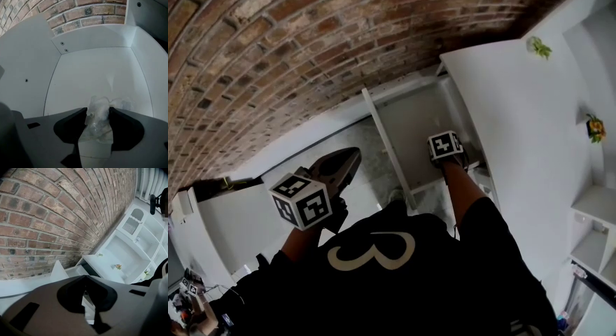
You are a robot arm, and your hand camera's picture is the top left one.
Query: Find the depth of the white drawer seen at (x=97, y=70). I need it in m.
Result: 0.153 metres
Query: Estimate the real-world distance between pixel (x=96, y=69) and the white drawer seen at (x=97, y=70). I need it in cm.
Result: 0.5 centimetres
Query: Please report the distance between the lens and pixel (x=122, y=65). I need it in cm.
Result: 13.2 centimetres
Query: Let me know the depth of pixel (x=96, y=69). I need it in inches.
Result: 6.1 inches
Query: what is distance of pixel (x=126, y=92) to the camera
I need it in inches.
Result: 4.2 inches
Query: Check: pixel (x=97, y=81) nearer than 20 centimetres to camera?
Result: Yes
